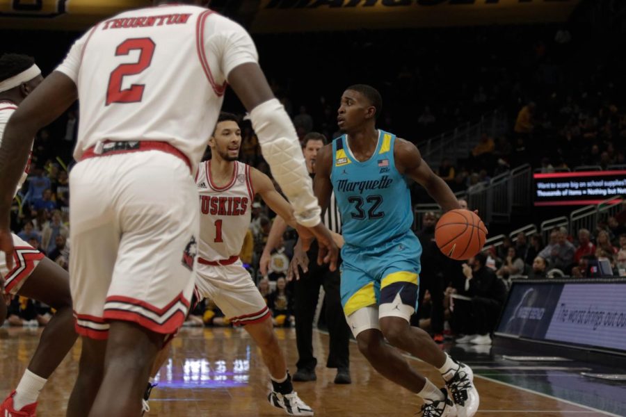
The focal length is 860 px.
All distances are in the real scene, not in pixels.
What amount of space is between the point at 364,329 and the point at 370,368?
3.71m

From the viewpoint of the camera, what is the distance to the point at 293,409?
6.23 meters

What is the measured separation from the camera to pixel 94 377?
133 inches

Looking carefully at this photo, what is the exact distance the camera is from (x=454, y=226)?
589 cm

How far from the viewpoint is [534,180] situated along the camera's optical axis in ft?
64.2

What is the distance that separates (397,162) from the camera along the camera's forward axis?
601cm

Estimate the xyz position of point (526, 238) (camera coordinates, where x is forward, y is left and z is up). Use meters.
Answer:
(17.77, -4.42, -0.61)

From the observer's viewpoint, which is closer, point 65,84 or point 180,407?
point 65,84

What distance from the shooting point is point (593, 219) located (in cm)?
1788

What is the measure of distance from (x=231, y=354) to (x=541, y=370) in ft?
12.3

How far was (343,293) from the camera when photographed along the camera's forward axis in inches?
236

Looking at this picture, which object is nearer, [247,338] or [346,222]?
[346,222]

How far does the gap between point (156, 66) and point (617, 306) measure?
7.57m

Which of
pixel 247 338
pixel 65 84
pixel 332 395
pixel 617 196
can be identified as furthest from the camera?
pixel 617 196

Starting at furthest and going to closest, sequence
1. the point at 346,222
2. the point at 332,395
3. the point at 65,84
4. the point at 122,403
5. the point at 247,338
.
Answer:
the point at 247,338 → the point at 332,395 → the point at 346,222 → the point at 65,84 → the point at 122,403

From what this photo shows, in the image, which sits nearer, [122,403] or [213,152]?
[122,403]

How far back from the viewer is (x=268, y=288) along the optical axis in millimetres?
15469

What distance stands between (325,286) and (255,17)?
18.6 metres

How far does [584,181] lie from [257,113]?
54.7ft

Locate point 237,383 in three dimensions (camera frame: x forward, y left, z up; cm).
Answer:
(799, 70, -162)

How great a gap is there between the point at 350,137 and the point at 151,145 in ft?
10.7

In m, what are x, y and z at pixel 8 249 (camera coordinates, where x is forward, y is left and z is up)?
(3.45, 1.22, -0.16)

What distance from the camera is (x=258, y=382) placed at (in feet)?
26.5
